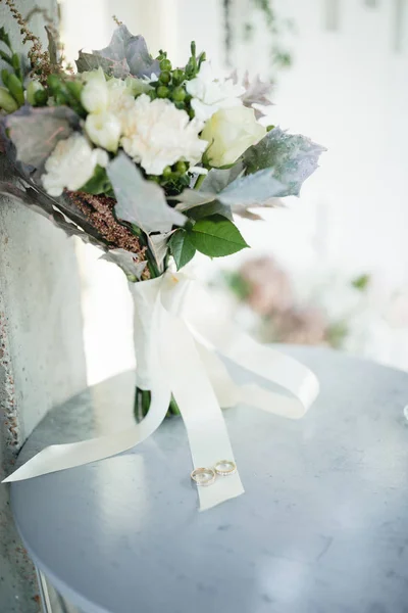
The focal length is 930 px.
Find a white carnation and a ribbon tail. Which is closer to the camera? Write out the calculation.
White carnation: pixel (160, 135), depth ≈ 74.9 cm
Ribbon tail: pixel (198, 412), depth ≈ 91.2 cm
Comparison: 74.9 < 91.2
Closer to the camera: white carnation
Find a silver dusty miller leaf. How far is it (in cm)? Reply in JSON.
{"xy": [121, 56], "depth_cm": 84.0}
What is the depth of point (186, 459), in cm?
89.5
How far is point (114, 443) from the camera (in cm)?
90.6
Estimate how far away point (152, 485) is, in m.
0.85
